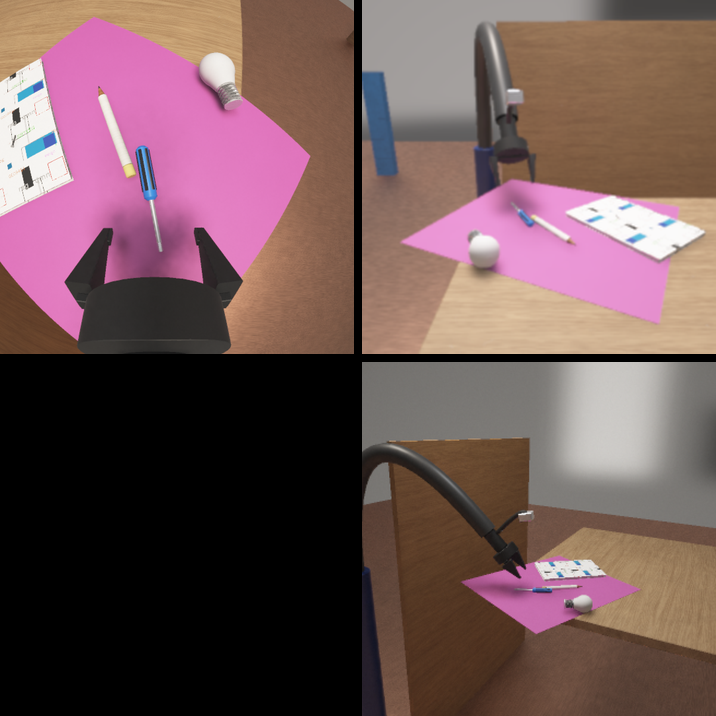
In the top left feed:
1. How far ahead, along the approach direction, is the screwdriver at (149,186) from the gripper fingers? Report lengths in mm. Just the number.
63
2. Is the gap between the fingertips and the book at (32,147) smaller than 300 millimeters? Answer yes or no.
Yes
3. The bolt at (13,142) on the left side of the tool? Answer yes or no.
Yes
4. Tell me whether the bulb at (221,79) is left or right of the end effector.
right
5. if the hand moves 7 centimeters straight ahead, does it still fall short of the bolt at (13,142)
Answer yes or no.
Yes
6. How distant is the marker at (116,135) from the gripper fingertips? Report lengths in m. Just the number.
0.122
